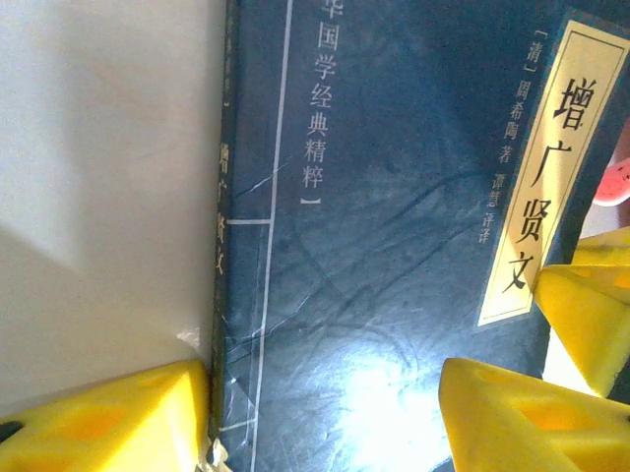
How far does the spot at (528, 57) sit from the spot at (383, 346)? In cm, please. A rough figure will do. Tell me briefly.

The distance is about 8cm.

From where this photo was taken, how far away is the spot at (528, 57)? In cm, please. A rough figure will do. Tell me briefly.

Somewhere near 10cm.

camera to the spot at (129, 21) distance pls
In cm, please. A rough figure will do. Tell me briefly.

I'd say 6cm.

